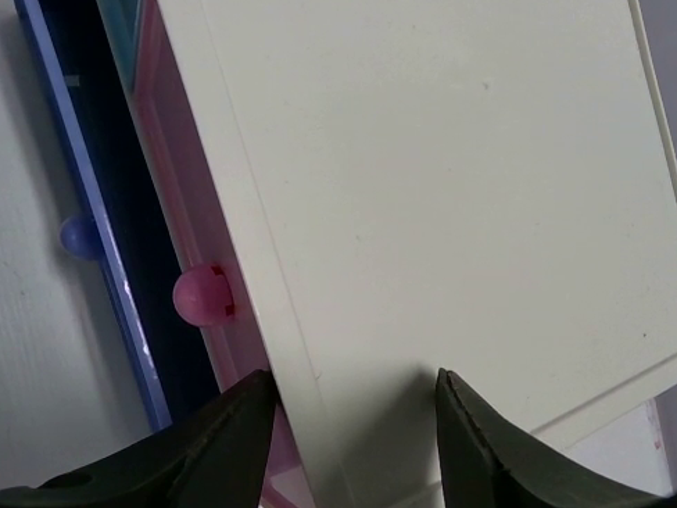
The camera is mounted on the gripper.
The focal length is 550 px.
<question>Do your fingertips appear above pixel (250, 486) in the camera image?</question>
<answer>yes</answer>
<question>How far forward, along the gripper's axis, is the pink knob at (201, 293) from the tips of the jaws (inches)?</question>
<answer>0.8 inches</answer>
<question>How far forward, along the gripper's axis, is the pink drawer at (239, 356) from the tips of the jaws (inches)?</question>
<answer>0.6 inches</answer>
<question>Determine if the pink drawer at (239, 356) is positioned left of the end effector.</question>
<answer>yes</answer>
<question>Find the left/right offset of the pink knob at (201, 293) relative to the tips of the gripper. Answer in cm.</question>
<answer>left 4.2 centimeters</answer>
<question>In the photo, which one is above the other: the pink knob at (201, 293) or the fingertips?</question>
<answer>the pink knob at (201, 293)</answer>
